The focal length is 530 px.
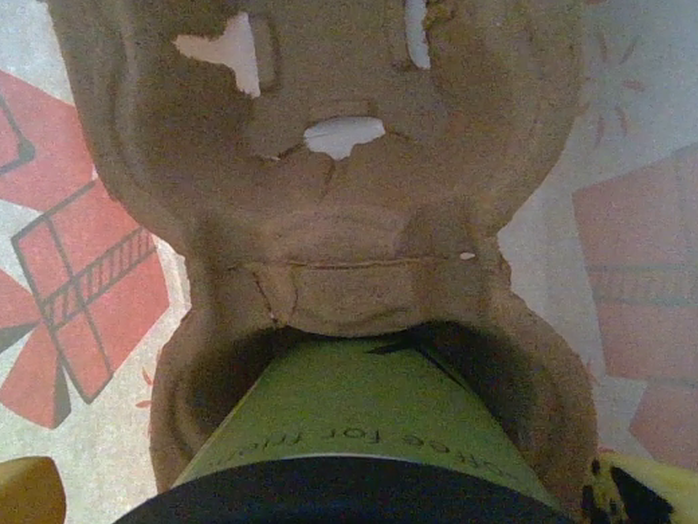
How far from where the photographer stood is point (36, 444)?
207 millimetres

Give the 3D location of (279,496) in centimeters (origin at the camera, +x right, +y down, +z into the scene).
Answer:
(-0.8, 2.8, 6.2)

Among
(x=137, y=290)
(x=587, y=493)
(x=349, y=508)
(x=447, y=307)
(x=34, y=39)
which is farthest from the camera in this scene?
(x=137, y=290)

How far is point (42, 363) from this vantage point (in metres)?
0.198

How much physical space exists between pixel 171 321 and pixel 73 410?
0.060 m

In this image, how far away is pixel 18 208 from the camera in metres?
0.179

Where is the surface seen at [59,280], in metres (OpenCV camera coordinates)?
(-0.107, 0.007, 0.188)

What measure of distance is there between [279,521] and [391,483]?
1.4cm

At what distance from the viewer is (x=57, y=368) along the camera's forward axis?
19.9 cm

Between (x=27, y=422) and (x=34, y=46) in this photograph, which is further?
(x=27, y=422)

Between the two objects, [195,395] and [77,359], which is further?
[77,359]

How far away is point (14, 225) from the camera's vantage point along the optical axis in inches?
7.13

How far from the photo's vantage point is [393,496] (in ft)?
0.204

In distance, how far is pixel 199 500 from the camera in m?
0.063

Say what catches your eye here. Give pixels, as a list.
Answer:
- takeout coffee [348,410]
- cardboard carrier [332,161]

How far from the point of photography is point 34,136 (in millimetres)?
172
